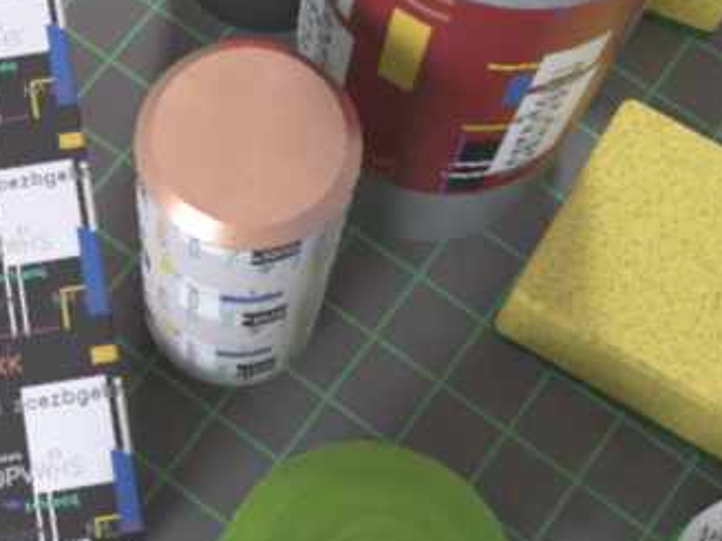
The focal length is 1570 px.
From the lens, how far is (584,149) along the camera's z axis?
518mm

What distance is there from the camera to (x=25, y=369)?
1.431 ft

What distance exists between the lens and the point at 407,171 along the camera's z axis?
1.479ft

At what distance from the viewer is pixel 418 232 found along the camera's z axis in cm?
49.5

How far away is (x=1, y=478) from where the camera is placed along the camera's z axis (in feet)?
1.397

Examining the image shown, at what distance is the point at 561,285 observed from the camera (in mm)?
459

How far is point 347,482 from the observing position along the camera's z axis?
405mm

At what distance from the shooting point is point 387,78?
0.406 meters
